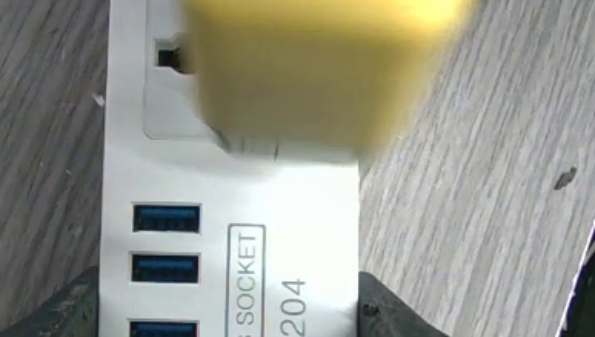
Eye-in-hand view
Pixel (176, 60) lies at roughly 12.9 cm from the camera.
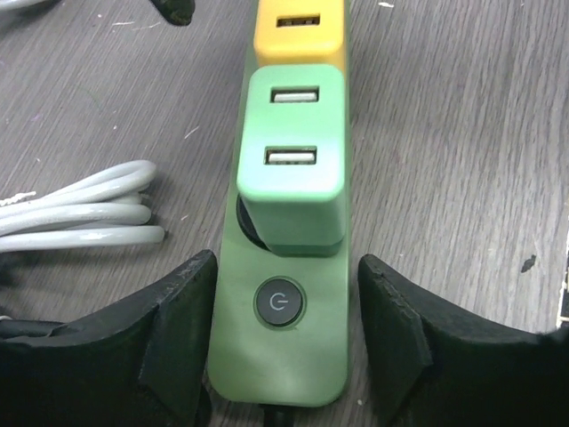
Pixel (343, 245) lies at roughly 12.9 cm from the camera.
